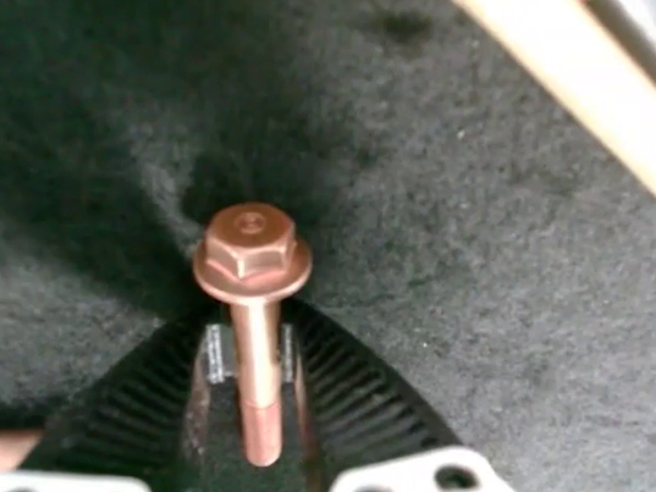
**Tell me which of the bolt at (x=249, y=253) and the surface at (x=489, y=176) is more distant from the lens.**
surface at (x=489, y=176)

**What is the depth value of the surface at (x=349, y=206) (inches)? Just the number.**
4.9

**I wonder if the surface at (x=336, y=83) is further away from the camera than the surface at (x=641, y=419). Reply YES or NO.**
NO

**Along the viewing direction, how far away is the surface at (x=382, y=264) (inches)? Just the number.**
5.3

